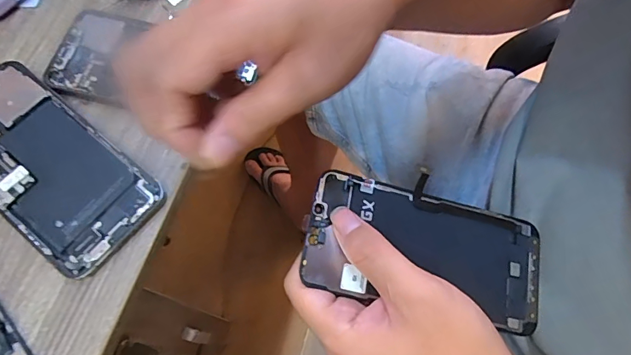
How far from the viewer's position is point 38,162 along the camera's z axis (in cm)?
28.4

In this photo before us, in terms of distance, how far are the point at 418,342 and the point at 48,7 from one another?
0.36m

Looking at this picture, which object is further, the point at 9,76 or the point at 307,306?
the point at 9,76

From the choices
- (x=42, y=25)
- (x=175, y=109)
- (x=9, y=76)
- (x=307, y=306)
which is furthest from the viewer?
(x=42, y=25)

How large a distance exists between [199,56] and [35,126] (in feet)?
0.55

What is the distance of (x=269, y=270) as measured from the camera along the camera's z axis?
985mm

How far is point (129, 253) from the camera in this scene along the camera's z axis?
0.27 metres

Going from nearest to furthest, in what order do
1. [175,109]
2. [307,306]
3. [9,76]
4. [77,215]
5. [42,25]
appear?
[175,109]
[307,306]
[77,215]
[9,76]
[42,25]

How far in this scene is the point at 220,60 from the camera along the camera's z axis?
0.649 feet

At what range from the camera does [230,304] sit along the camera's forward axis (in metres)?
0.95

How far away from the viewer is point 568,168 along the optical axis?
1.060ft

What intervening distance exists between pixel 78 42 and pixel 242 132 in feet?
0.62

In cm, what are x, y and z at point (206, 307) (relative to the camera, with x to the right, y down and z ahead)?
(-23.5, 28.1, 93.4)

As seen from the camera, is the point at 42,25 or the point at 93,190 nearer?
the point at 93,190

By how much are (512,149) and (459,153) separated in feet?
0.30

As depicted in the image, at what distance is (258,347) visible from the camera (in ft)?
3.15

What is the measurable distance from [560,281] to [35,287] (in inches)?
13.86

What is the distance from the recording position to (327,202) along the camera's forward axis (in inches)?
10.51

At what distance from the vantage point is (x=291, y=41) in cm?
20.0

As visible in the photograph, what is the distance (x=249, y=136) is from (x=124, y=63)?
0.235ft

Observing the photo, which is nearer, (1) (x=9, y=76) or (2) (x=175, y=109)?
(2) (x=175, y=109)

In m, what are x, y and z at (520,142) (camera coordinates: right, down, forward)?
(0.174, -0.030, 0.367)

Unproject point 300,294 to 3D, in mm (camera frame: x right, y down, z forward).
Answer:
(-9, 67, 248)
